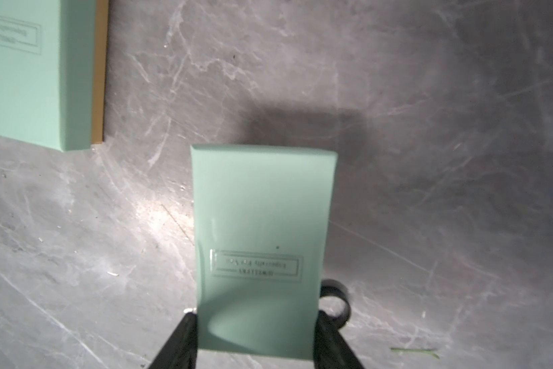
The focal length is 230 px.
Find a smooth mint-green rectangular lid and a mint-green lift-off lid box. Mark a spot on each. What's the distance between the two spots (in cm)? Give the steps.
Smooth mint-green rectangular lid: at (261, 189), depth ≈ 7.9 cm
Mint-green lift-off lid box: at (27, 51), depth ≈ 8.8 cm
Difference in the image plane ≈ 10.5 cm
Depth difference = 8.8 - 7.9 = 0.9 cm
Total distance = √(difference in the image plane² + depth difference²) = √(10.5² + 0.9²) = 10.5 cm
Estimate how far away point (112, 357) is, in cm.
15.6
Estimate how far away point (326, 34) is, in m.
0.10
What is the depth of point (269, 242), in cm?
8.2
